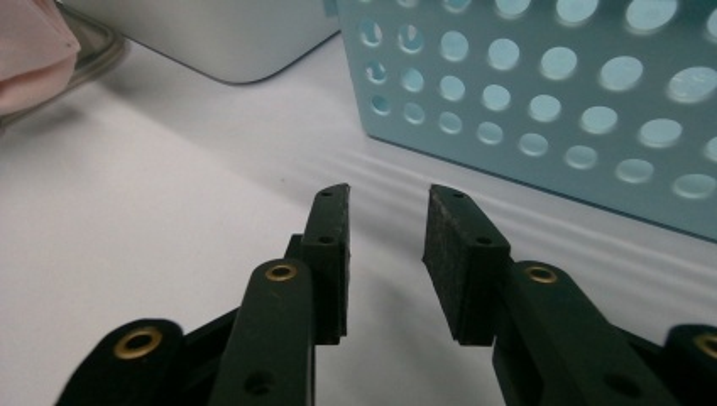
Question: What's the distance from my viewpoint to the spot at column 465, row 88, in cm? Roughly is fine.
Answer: 12

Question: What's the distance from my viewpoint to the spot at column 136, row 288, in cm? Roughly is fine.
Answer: 14

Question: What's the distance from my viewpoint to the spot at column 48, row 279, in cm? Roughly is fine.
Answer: 15

